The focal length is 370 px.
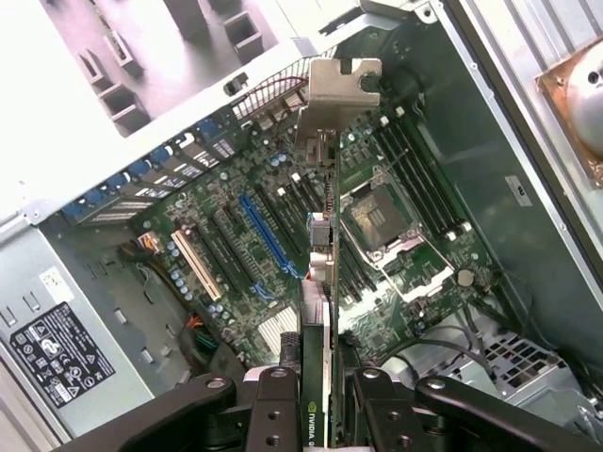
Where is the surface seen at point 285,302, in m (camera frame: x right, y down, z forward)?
(-0.018, 0.081, 0.417)

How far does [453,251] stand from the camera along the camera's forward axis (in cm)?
42.6

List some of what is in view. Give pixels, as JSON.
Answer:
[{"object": "gpu", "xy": [319, 264]}]

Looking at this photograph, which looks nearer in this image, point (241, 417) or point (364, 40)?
point (241, 417)

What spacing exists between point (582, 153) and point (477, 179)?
0.196 meters

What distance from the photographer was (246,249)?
41.4cm

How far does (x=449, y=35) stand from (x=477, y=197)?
0.177 metres

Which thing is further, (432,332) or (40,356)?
(432,332)

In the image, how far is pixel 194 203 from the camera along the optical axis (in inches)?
16.10

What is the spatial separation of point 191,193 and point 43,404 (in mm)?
230

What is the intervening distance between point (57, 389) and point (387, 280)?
1.051 ft

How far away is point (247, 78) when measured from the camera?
0.258 meters

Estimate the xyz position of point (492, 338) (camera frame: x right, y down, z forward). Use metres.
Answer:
(0.233, 0.132, 0.448)

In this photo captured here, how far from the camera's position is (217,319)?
0.412 m

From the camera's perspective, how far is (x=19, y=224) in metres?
0.256

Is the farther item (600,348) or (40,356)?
(600,348)

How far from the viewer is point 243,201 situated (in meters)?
0.403

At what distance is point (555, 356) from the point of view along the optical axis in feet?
1.211
